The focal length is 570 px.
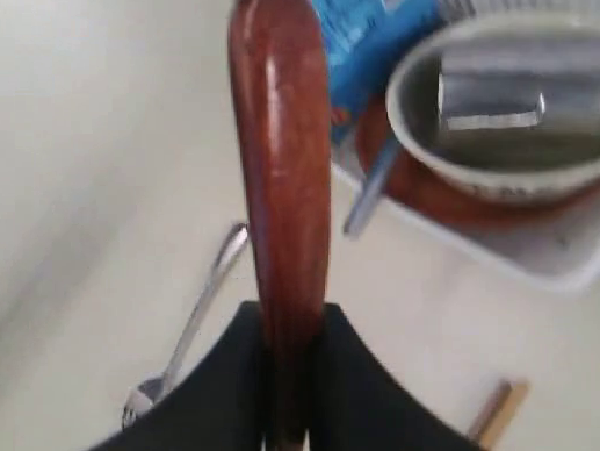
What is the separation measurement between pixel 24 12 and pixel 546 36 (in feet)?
2.15

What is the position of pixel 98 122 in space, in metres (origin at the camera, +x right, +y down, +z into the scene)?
(-0.207, -0.105, 0.575)

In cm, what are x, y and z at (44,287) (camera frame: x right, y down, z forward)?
(-24.2, 5.9, 53.9)

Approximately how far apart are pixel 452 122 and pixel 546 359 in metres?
0.14

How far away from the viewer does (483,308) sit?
13.60 inches

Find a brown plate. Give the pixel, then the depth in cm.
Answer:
(414,183), 33.1 cm

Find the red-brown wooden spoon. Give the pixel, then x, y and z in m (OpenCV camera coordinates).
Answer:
[277, 154], at (-0.003, -0.011, 0.087)

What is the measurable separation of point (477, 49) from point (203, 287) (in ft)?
0.88

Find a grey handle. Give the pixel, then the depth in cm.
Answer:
(374, 193), 29.5 cm

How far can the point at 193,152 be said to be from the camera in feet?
1.63

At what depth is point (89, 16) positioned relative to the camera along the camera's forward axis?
636 millimetres

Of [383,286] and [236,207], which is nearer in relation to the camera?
[383,286]

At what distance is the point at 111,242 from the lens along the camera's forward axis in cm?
51.2

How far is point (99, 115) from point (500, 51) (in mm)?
426

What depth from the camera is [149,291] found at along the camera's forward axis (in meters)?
0.47

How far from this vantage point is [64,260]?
53.6 centimetres

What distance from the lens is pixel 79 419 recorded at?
0.47m

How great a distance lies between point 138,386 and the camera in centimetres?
44.3

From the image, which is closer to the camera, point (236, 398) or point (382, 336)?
point (236, 398)

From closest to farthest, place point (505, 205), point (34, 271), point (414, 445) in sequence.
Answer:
point (414, 445), point (505, 205), point (34, 271)
